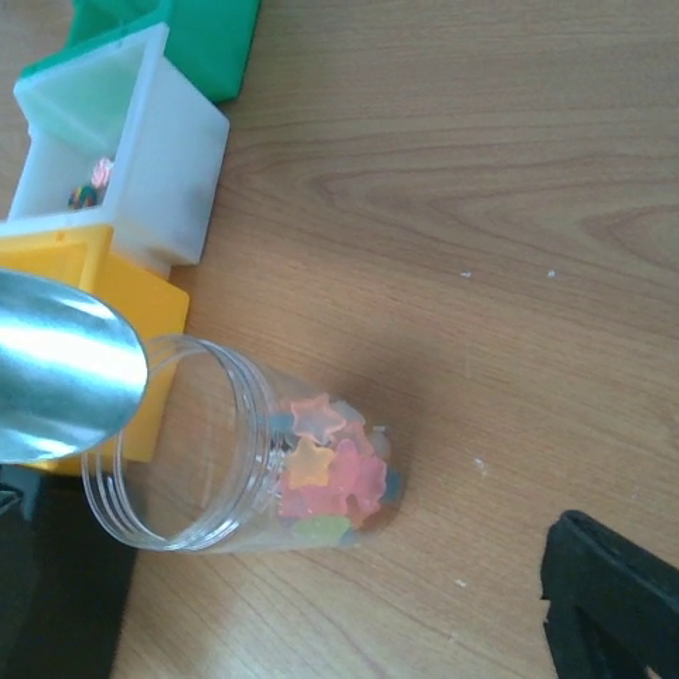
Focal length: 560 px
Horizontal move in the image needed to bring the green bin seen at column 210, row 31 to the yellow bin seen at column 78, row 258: left.
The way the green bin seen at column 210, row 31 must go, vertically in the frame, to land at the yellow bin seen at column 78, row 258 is down.
